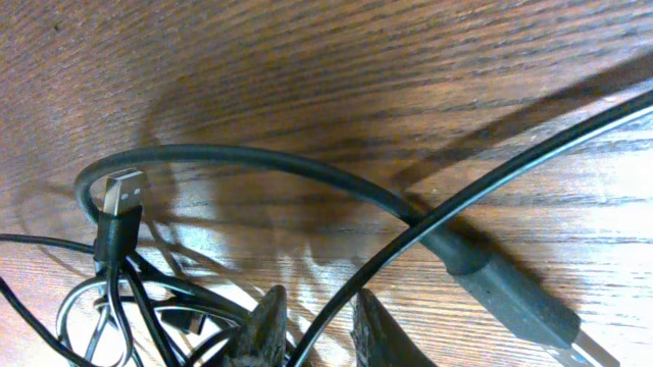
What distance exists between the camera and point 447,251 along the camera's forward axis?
0.256ft

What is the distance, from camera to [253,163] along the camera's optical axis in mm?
88

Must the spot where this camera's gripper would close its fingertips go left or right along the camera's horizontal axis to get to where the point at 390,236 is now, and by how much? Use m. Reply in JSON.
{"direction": "right", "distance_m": 0.018}

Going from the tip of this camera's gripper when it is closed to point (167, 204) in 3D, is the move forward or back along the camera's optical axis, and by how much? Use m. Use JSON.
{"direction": "forward", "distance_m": 0.019}

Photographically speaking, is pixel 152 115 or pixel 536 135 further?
pixel 152 115

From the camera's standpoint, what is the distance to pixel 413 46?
0.064 meters

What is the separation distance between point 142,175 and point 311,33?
0.245 ft

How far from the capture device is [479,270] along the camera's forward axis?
2.96 inches

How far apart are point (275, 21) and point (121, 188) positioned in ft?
0.229

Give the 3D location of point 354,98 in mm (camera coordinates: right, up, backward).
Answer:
(7, 18, -73)

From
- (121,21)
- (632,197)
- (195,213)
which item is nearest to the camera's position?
(632,197)

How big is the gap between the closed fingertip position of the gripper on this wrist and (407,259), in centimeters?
2.7

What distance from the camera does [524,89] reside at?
0.198 ft

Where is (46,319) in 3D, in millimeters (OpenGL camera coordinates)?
(-190, -94, -225)

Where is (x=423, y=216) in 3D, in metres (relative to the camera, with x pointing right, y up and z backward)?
(0.024, -0.008, -0.079)

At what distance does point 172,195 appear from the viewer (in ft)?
0.364

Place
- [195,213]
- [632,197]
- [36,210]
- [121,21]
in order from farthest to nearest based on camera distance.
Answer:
[36,210] > [195,213] > [121,21] > [632,197]

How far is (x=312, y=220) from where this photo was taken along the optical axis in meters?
0.094

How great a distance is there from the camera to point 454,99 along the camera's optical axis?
0.065 metres

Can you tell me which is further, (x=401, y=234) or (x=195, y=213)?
(x=195, y=213)

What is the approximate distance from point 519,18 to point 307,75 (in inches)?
1.63

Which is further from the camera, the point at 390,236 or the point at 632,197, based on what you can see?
the point at 390,236

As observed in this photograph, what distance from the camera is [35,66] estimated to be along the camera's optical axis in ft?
0.344

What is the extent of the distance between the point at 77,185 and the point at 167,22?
0.076 metres

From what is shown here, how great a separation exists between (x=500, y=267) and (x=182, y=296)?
0.109 metres

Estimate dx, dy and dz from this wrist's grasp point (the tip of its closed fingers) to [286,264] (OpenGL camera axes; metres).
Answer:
(-0.012, 0.008, -0.012)

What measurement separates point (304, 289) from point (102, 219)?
69 millimetres
